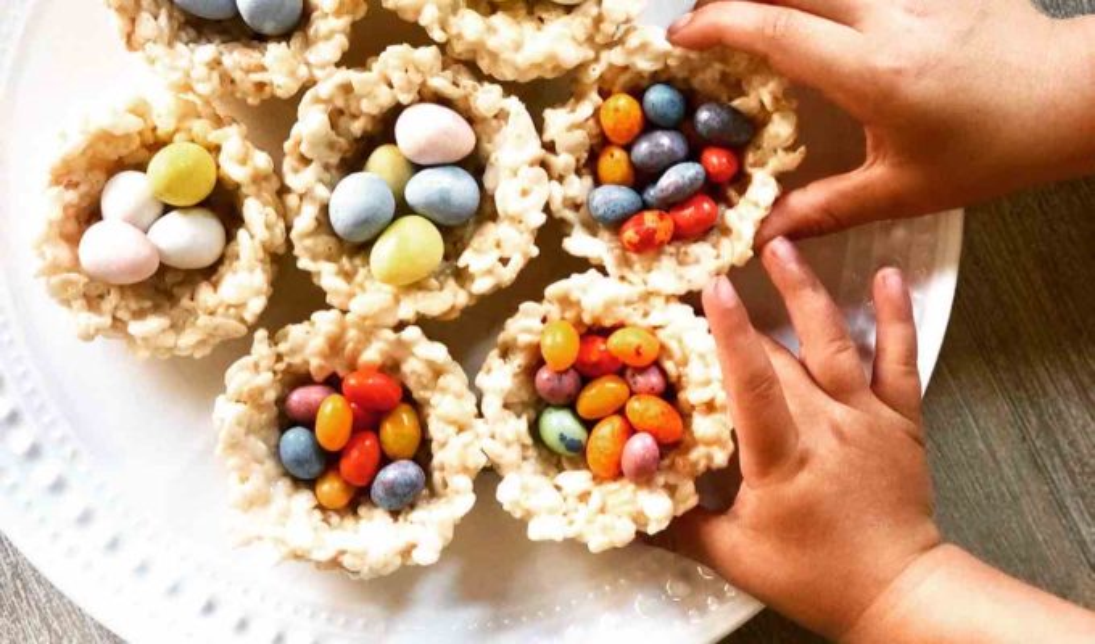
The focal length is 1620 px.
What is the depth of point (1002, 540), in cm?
50.6
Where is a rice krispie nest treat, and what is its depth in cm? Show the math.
Position in the image: (569, 480)
Endpoints: (566, 538), (636, 287)
Size in the image = √((636 − 566)² + (538 − 287)²) = 261 px
Actual size ≈ 7.2 cm
Depth = focal length × actual size / size in the image = 1620 × 7.2 / 261 = 44.7 cm
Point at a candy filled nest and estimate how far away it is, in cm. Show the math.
Position in the image: (350, 443)
Endpoints: (237, 363), (456, 520)
Size in the image = √((456 − 237)² + (520 − 363)²) = 269 px
Actual size ≈ 7.4 cm
Depth = focal length × actual size / size in the image = 1620 × 7.4 / 269 = 44.6 cm
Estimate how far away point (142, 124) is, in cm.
43.4
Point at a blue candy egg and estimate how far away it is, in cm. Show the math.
Position in the image: (443, 195)
Endpoints: (406, 189), (479, 202)
Size in the image = √((479 − 406)² + (202 − 189)²) = 74 px
Actual size ≈ 2.0 cm
Depth = focal length × actual size / size in the image = 1620 × 2.0 / 74 = 43.8 cm
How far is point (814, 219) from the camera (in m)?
0.453
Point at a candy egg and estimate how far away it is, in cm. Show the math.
Position in the image: (116, 253)
Endpoints: (81, 243), (158, 266)
Size in the image = √((158 − 81)² + (266 − 243)²) = 80 px
Actual size ≈ 2.1 cm
Depth = focal length × actual size / size in the image = 1620 × 2.1 / 80 = 42.5 cm
